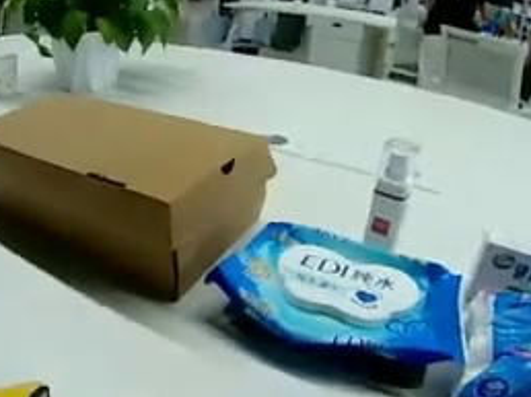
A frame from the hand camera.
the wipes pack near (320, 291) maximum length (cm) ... 17.6
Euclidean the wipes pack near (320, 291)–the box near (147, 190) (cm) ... 14.1
